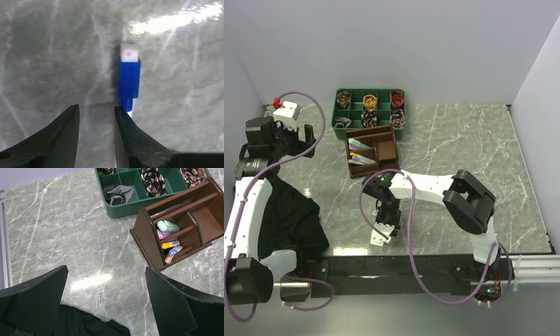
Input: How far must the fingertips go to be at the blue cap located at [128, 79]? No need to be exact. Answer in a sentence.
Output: Distance from the claw tips to the blue cap located at [128, 79] is estimated at 3 cm.
